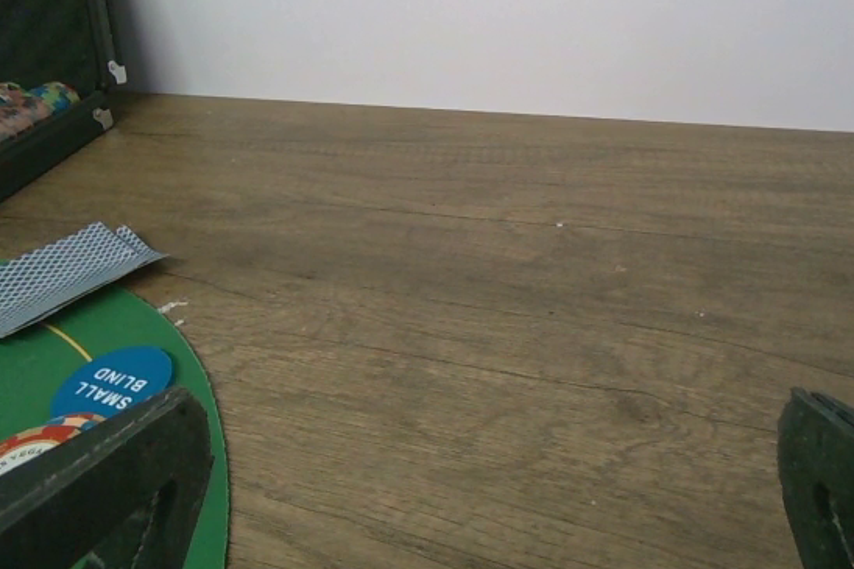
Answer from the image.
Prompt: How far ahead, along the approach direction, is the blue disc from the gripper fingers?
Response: 13.7 cm

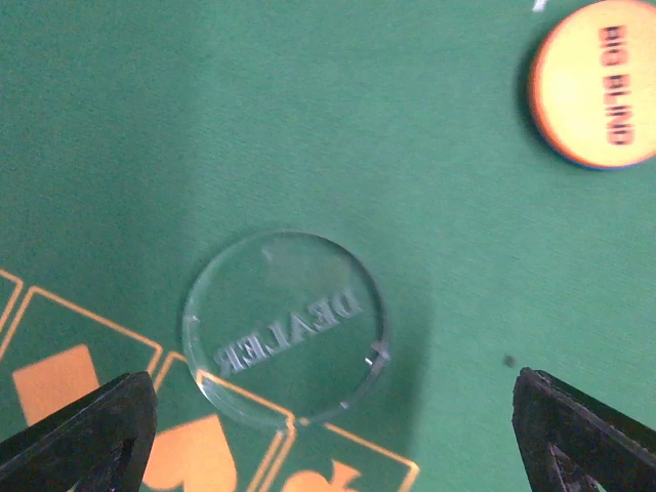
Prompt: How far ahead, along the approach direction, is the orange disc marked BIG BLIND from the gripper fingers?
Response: 5.7 cm

